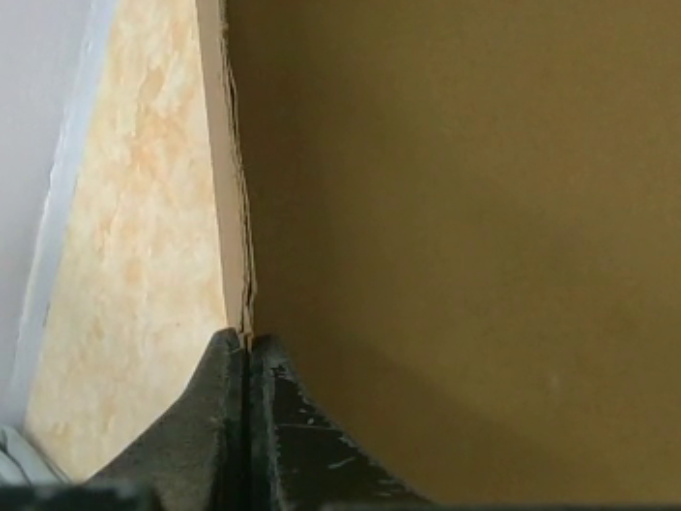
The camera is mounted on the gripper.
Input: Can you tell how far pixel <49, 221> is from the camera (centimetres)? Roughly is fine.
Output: 65 centimetres.
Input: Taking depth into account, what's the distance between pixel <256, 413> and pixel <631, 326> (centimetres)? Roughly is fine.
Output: 17 centimetres.
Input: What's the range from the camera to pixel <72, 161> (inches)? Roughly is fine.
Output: 24 inches.
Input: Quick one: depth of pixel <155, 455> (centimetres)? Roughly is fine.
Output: 9 centimetres.
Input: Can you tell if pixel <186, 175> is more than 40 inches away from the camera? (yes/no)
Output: No.
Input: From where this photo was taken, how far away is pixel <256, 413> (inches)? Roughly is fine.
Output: 4 inches.
